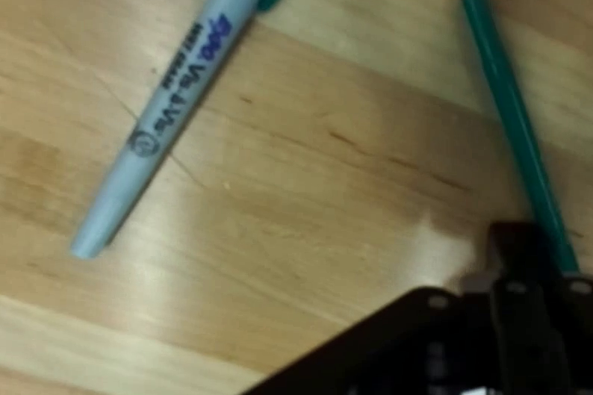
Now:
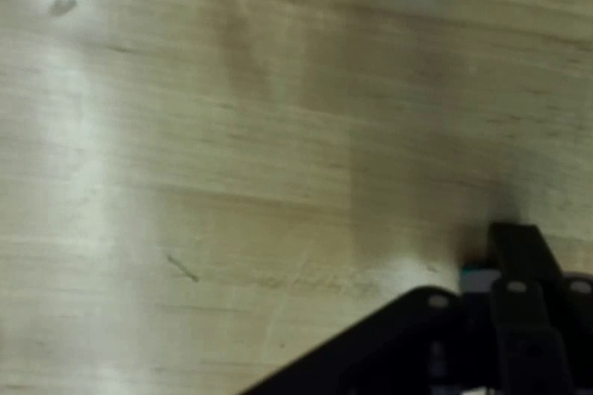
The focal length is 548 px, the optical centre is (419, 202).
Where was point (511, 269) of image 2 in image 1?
on the gripper
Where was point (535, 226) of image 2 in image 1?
moved
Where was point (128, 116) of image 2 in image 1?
out of view
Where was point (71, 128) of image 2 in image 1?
out of view
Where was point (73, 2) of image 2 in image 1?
out of view
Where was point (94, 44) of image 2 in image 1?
out of view
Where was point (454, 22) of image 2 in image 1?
out of view
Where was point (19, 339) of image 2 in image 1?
out of view
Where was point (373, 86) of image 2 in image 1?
out of view
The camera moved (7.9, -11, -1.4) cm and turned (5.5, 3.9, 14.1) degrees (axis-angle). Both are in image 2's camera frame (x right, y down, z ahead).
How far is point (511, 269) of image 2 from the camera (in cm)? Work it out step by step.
Same point in image 1: it moves with the camera, so can't triangulate
Depth ≈ 13.8 cm
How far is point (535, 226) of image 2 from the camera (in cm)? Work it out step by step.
Same point in image 1: it moved, so can't triangulate
Depth ≈ 16.7 cm
